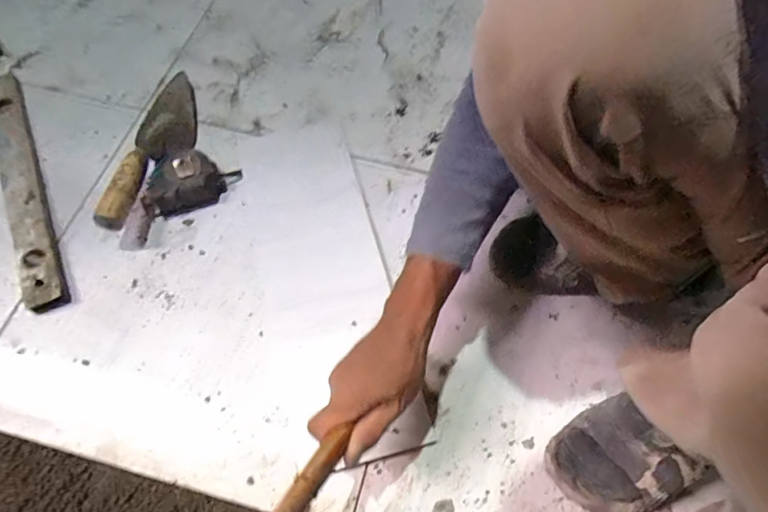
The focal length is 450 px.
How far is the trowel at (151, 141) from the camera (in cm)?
66.4
